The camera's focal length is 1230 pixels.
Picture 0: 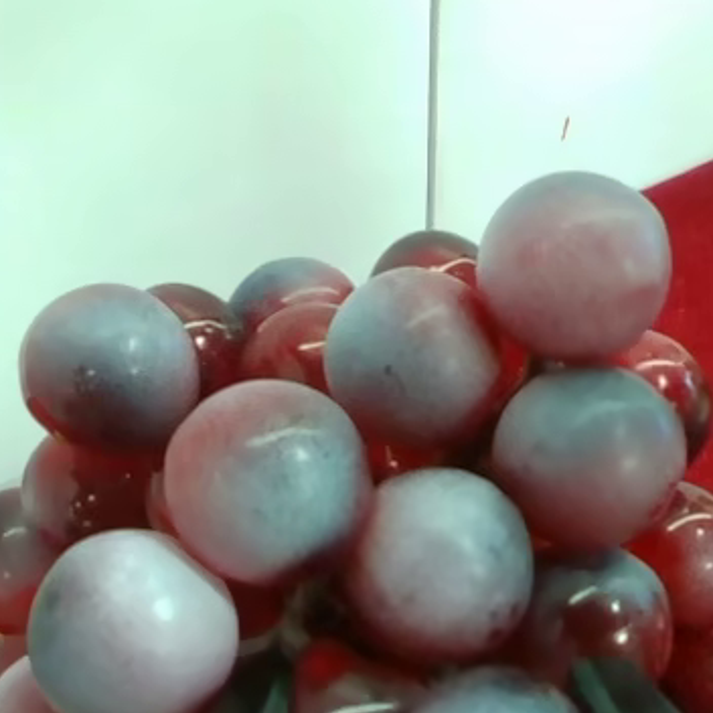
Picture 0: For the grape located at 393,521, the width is 0.6 in.
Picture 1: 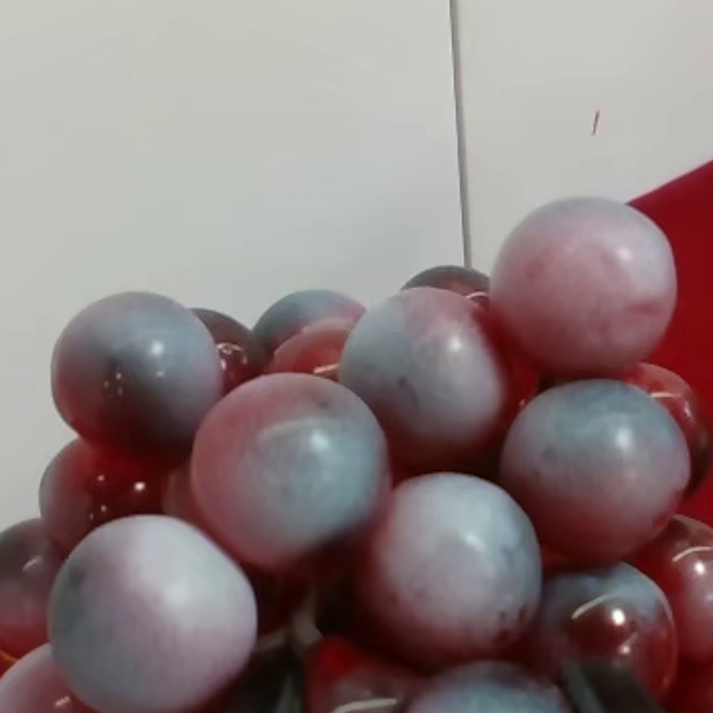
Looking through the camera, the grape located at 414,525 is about 4.3 in away.
